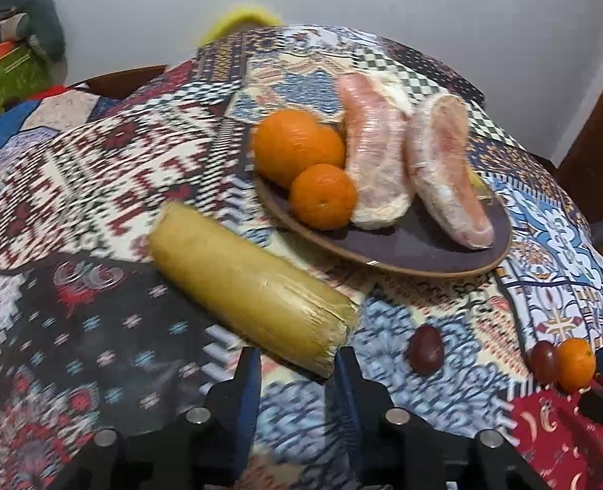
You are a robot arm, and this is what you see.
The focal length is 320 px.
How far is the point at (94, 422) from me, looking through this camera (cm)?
around 9.2cm

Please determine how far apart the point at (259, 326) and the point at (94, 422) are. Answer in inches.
around 3.3in

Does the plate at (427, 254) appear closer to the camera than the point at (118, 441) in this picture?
nope

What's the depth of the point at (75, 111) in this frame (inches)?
around 23.7in

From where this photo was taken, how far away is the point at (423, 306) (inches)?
around 6.6in

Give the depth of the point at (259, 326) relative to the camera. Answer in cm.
around 12.7cm

